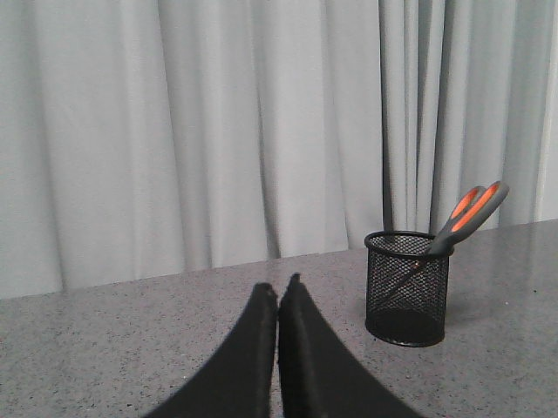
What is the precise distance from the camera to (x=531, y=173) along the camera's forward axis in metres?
0.929

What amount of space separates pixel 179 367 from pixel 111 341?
0.295ft

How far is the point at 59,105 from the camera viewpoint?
1.824ft

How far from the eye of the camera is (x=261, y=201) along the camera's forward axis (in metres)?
0.672

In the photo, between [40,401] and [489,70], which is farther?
[489,70]

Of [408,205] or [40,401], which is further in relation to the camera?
[408,205]

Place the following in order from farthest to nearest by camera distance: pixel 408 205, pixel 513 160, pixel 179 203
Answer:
pixel 513 160
pixel 408 205
pixel 179 203

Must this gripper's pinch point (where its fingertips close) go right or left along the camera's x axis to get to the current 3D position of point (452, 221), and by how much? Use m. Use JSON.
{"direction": "right", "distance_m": 0.176}

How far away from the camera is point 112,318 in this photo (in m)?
0.485

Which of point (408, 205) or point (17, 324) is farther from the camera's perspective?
point (408, 205)

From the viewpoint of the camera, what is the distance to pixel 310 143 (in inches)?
26.74

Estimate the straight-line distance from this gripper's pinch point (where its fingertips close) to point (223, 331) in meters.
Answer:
0.365

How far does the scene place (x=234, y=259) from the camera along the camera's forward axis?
65.9cm

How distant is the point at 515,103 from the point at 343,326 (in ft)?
2.169

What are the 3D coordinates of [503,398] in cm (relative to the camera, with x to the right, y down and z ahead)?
(18.3, 16.9, 35.4)

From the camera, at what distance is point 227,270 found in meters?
0.636

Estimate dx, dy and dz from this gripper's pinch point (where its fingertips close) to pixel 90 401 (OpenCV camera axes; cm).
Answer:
(-15.1, 13.5, 22.9)

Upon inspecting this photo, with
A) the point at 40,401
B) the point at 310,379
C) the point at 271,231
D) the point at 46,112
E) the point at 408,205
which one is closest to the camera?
the point at 310,379

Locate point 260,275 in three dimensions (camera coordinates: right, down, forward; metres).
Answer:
(-0.028, 0.120, 0.614)

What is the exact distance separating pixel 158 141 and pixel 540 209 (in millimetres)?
830

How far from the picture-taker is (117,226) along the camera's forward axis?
23.11 inches

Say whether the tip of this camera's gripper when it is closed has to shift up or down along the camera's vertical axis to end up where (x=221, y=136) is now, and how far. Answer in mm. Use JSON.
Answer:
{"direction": "up", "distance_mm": 112}

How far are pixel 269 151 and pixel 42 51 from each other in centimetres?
33.1

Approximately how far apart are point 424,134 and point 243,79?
0.374 m

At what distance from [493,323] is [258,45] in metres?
0.479

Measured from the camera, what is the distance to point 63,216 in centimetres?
57.5

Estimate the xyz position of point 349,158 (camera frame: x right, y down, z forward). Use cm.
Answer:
(12.3, -6.0, 76.1)
